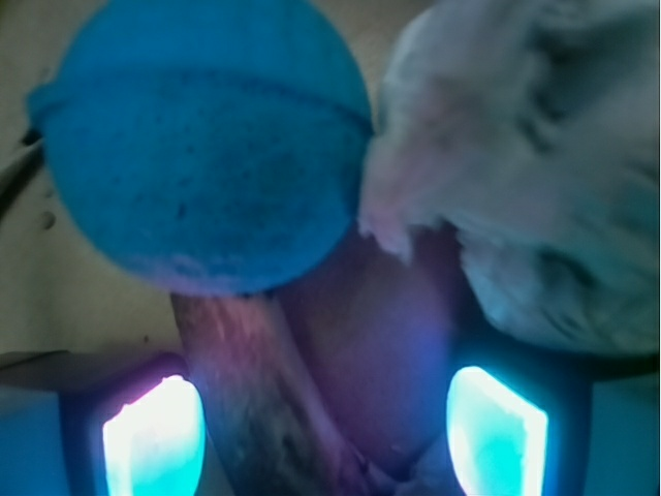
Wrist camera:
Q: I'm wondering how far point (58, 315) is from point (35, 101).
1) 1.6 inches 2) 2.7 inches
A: 1)
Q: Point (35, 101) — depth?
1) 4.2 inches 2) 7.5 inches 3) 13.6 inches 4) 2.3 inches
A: 4)
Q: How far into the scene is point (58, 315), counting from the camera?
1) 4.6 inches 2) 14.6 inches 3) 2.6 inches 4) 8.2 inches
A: 3)
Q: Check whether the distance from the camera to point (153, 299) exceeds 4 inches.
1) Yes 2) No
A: 2)
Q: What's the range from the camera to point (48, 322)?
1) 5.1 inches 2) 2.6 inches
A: 2)
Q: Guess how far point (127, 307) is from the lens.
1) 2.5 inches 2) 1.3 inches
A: 1)
